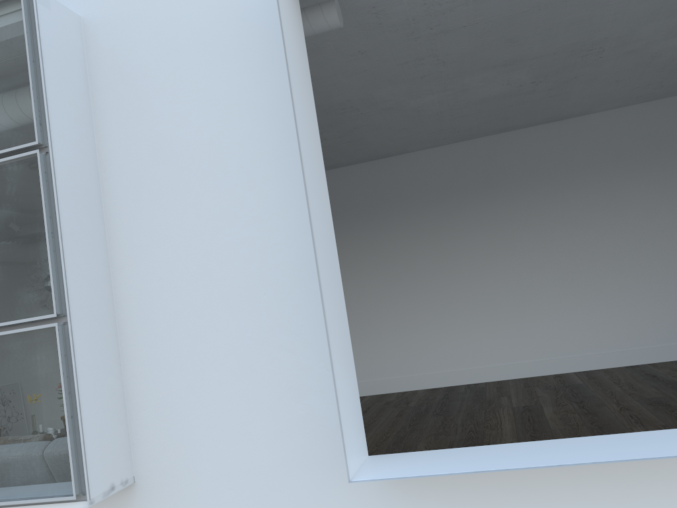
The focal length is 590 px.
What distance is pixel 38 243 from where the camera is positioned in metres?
19.4

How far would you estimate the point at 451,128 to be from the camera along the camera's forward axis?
725 centimetres

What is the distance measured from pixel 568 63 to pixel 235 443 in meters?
4.79

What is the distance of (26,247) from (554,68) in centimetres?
1869

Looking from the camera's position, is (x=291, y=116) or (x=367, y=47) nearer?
(x=291, y=116)

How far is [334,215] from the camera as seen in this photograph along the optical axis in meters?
8.36

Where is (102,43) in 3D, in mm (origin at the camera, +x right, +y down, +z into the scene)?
(-1209, -1077, 2999)

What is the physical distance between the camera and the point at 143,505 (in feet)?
9.20

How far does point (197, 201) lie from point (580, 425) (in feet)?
12.2

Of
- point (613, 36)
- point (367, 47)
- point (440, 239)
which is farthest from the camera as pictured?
point (440, 239)

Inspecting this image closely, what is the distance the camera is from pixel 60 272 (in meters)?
9.38

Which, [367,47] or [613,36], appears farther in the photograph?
[613,36]

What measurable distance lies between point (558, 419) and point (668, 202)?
3.71 meters

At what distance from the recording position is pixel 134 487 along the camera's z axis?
2820 millimetres

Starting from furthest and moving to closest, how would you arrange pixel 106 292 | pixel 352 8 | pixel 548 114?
pixel 548 114, pixel 352 8, pixel 106 292

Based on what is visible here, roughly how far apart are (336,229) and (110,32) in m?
5.53

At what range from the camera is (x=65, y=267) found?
2612mm

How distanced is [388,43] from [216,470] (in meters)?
3.39

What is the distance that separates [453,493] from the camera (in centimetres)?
244

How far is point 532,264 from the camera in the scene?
7.65 metres

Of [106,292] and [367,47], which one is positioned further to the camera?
[367,47]

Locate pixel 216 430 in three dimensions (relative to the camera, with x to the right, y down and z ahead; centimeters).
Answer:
(-57, 82, 273)

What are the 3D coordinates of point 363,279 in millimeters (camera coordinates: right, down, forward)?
(356, 356, 8204)
